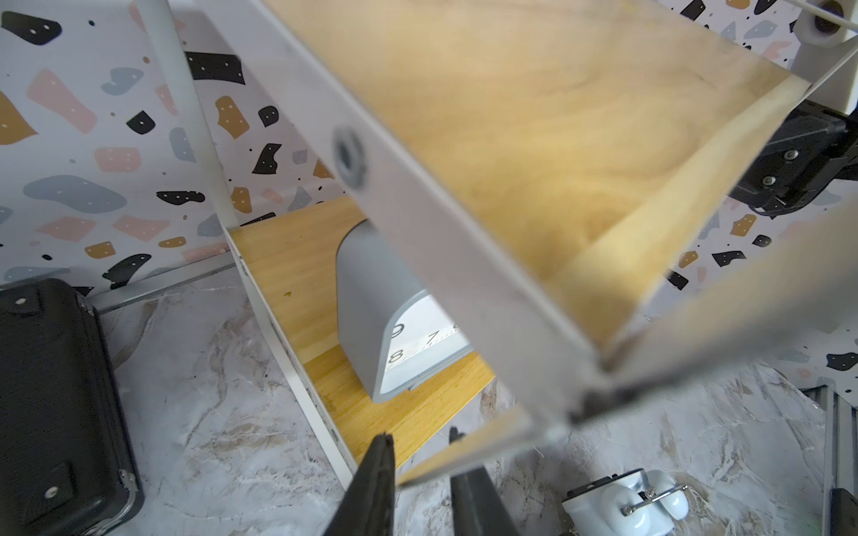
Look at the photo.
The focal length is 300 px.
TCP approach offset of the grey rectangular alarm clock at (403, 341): 0.05 m
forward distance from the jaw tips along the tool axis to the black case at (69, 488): 0.06 m
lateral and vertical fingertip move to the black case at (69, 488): 0.24 m left; 0.12 m down
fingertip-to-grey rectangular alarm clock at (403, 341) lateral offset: 0.01 m left
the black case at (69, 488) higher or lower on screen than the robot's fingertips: lower
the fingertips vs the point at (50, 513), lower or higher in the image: higher
